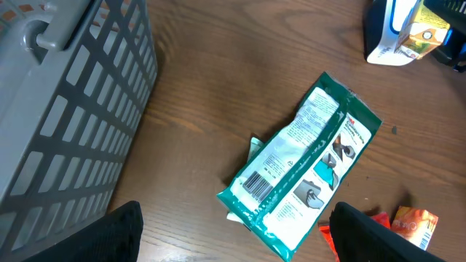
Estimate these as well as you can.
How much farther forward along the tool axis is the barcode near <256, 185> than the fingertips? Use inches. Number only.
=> 8.0
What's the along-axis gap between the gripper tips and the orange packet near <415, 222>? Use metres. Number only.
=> 0.182
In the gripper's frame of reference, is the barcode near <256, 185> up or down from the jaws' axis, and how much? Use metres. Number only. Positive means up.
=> -0.150
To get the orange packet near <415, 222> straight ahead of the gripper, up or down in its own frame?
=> down
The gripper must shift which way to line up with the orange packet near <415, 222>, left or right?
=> right
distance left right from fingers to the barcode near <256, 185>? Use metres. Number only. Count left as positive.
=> -0.032
